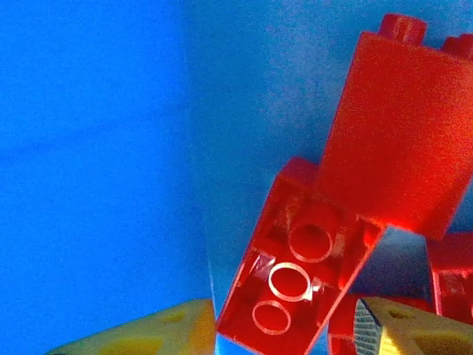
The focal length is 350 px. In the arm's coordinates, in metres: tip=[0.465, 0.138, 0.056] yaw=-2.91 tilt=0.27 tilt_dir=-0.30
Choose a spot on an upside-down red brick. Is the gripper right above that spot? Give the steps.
Upside-down red brick: at (297, 278)
Where the gripper would land: (295, 288)
Offset right in the picture ~ -0.001 m
Offset up in the picture ~ 0.002 m
Picture right, in the arm's axes = (cos(yaw), sin(yaw)) = (cos(-2.91), sin(-2.91)) = (-0.973, -0.230)
Picture up, in the arm's axes = (-sin(yaw), cos(yaw)) = (0.230, -0.973)
Move = offset right * picture right + offset up * picture up = -0.001 * (-0.973, -0.230) + 0.002 * (0.230, -0.973) = (0.001, -0.002) m
Goal = tip + move = (0.465, 0.138) + (0.001, -0.002) = (0.466, 0.136) m
Distance to move = sqrt(0.001**2 + (-0.002)**2) = 0.002 m
Lined up (within 0.02 m)? 0.002 < 0.02, so yes
